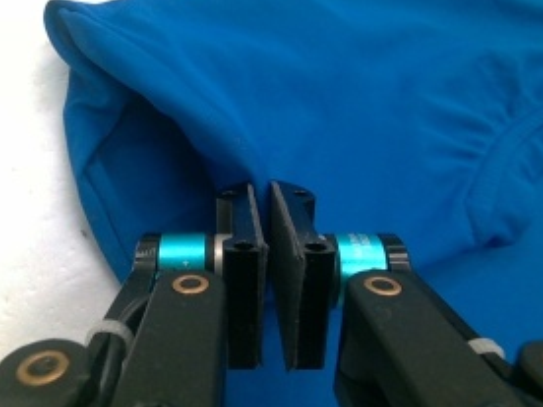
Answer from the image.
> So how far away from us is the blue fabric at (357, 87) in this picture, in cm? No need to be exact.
~17 centimeters
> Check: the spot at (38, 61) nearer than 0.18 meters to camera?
Yes
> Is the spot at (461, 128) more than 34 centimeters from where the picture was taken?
No
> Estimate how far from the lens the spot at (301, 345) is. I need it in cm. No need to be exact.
~9 centimeters
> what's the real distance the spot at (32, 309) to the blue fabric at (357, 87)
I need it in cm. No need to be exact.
~14 centimeters
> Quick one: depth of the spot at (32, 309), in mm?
~102 millimeters
